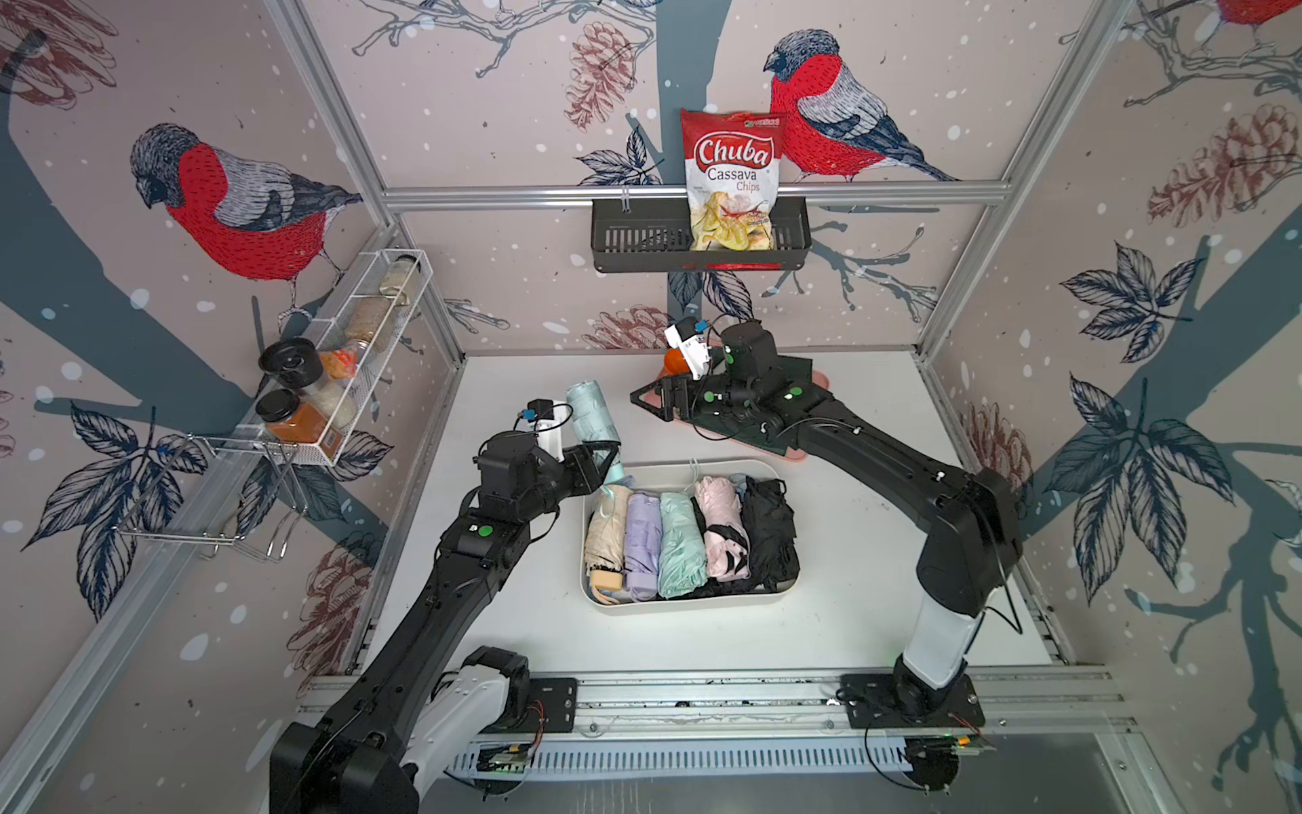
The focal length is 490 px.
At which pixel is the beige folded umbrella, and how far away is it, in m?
(609, 519), 0.839 m
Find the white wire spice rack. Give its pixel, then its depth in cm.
(357, 338), 76.7 cm
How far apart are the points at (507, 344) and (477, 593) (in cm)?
84.5
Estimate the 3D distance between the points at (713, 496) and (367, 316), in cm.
64.4
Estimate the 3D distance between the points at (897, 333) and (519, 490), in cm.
103.3
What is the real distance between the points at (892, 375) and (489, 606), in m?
1.021
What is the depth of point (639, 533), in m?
0.826
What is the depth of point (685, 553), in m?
0.789
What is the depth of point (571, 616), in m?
0.846
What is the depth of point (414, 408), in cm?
114.6
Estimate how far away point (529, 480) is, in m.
0.610
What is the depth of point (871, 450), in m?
0.548
